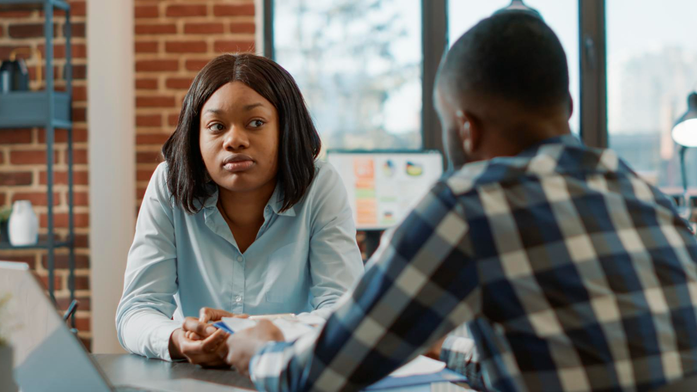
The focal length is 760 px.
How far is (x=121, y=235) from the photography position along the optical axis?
323 centimetres

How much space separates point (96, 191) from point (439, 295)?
2417mm

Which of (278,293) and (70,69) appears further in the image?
(70,69)

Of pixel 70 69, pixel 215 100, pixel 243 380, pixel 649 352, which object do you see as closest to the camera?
pixel 649 352

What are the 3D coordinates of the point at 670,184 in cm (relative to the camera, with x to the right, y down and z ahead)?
(141, -5, 332)

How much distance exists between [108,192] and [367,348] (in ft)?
7.94

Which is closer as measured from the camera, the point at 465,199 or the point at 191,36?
the point at 465,199

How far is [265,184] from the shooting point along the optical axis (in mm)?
1729

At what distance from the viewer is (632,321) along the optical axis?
2.67 feet

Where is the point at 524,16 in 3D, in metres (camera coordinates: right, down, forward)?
(0.21, -0.22, 0.92)

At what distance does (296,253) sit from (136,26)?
2043mm

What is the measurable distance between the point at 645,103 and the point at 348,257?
2.20 m

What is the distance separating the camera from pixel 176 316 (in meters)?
1.69

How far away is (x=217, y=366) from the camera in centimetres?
128

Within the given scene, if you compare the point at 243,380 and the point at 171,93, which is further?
the point at 171,93

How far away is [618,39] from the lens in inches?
132

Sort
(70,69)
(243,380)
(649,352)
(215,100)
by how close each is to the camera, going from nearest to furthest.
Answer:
1. (649,352)
2. (243,380)
3. (215,100)
4. (70,69)

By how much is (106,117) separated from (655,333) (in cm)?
265

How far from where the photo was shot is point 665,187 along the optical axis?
10.9ft

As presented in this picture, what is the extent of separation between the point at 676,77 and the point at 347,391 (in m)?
2.89

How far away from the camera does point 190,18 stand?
332 centimetres

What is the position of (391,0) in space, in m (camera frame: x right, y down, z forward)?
(0.19, -0.87, 3.43)

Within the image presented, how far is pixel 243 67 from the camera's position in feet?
5.50
